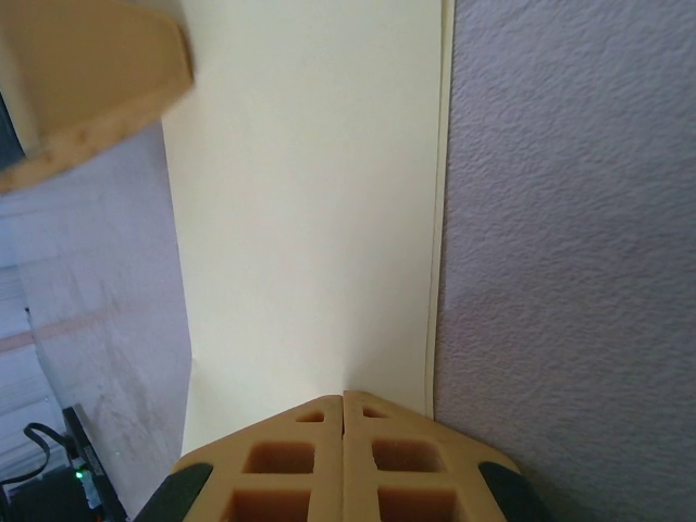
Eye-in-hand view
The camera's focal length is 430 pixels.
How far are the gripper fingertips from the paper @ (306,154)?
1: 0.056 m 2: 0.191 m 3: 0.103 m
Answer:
1: 0.056 m
